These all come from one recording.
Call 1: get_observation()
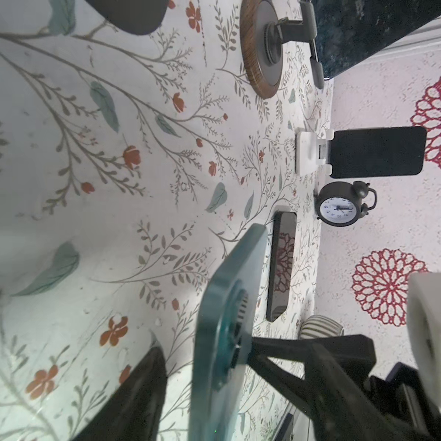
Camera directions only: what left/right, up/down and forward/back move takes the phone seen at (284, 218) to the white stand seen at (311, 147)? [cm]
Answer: 6.6 right; 11.7 up; 9.4 forward
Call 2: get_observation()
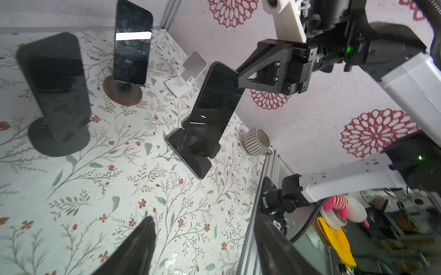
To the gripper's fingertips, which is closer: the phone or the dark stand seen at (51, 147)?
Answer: dark stand
